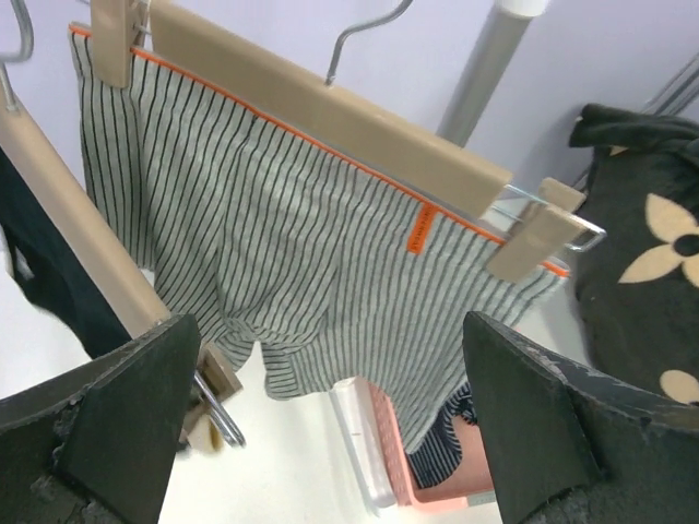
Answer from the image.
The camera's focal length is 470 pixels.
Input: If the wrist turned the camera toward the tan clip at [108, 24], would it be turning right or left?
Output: Left.
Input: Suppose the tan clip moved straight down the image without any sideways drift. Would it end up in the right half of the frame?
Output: No.
